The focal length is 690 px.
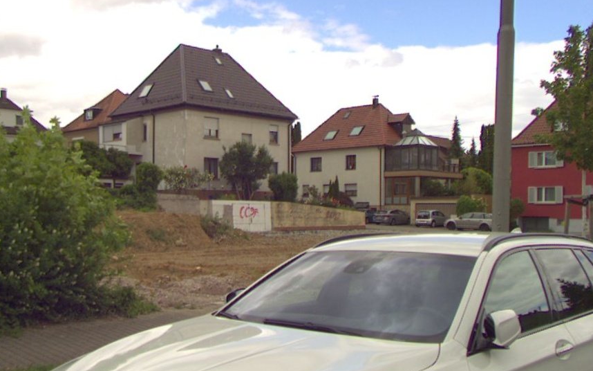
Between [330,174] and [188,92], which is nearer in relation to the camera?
[188,92]

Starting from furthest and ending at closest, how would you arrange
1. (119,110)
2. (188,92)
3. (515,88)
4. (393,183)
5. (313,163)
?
(313,163)
(393,183)
(119,110)
(188,92)
(515,88)

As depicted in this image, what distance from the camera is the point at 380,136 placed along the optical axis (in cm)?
7149

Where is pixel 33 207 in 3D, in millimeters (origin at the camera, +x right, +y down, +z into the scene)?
(-3132, 254, 7821)

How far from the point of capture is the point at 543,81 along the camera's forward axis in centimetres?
1439

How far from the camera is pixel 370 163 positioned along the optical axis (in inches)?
2833

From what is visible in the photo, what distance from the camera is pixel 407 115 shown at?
242 ft

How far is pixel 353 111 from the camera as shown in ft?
254

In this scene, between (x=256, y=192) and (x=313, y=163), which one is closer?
(x=256, y=192)

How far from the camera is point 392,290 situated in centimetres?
471

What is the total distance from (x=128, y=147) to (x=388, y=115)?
112ft

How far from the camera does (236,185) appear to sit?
47119 mm

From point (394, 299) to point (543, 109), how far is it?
1042 centimetres

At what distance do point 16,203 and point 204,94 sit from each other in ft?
135

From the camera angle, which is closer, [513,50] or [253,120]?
[513,50]

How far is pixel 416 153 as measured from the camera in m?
73.3

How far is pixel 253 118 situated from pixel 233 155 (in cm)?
606

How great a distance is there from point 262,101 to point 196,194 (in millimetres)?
12614

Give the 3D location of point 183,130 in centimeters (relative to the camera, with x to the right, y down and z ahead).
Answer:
(-783, -364, 4685)

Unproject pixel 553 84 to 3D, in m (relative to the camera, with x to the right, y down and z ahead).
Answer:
(4.47, -1.71, 13.13)

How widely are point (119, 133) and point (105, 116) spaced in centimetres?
1003

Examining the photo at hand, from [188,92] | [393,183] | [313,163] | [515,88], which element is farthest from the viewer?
[313,163]

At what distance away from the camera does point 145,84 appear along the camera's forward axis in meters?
51.4
